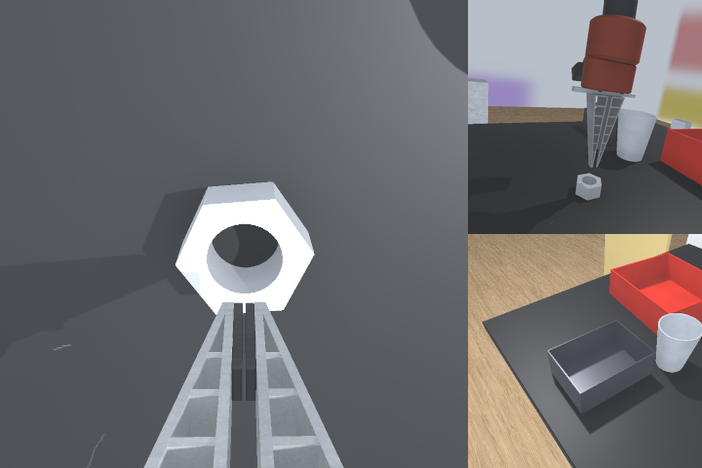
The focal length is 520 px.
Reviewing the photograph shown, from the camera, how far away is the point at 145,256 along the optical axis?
0.190 meters

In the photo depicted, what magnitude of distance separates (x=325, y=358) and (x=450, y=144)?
0.092 metres

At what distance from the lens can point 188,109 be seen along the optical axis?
17.0cm

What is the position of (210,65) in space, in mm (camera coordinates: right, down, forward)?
(-7, -53, 165)

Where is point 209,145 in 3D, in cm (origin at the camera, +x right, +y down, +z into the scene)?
(-0.8, -2.9, 17.4)

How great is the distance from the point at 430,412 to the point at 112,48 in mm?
182

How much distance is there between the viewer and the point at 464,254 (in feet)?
0.608

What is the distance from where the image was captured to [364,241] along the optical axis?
0.606ft

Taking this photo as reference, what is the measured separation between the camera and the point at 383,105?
0.168 metres

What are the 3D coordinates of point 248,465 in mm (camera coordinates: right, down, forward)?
(6, 99, 223)

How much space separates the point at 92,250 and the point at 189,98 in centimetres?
6.5

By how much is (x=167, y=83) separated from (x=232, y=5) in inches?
1.22

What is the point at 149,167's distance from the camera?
178 millimetres

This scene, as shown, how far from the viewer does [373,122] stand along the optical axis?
17.0cm

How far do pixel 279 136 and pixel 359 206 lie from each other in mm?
37

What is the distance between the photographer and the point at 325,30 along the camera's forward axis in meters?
0.160

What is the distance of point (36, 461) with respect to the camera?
225 millimetres
